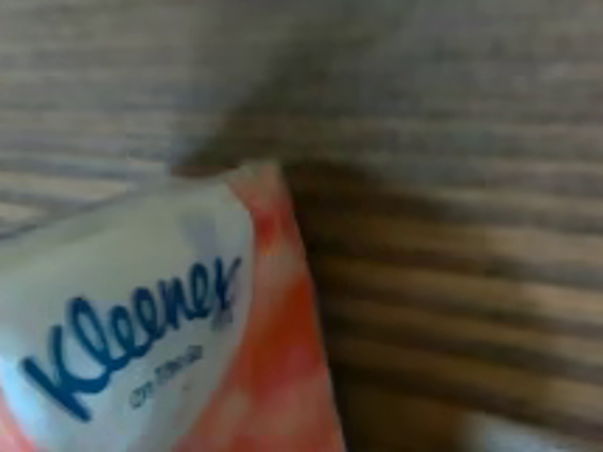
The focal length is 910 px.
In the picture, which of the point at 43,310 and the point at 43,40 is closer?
the point at 43,310

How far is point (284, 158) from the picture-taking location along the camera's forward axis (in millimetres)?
115

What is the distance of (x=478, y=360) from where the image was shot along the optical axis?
0.355ft

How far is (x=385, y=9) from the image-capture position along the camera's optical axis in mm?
103

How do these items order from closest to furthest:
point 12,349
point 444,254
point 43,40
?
1. point 12,349
2. point 444,254
3. point 43,40

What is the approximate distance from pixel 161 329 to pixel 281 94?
0.120 feet

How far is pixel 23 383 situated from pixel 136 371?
0.012m

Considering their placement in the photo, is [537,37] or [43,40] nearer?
[537,37]

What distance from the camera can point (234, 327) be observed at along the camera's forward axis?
9.8cm

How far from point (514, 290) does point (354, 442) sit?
0.101 feet

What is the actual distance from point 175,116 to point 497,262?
0.046m

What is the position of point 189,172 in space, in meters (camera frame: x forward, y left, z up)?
(0.124, 0.015, 0.007)

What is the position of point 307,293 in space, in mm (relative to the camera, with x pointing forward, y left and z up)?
(109, 0, -8)

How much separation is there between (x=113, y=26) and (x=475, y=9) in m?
0.051

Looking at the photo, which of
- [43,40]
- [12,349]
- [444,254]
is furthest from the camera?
[43,40]

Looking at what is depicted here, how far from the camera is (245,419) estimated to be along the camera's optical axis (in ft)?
0.328

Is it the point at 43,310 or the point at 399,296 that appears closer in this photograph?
the point at 43,310

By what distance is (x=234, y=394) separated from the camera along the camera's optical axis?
98 mm

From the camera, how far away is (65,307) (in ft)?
0.274

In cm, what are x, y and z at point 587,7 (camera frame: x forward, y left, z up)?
(9.3, -2.6, 2.1)

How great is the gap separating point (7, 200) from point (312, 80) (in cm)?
6.3

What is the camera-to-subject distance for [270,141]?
0.115 m

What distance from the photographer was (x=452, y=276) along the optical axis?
107 millimetres
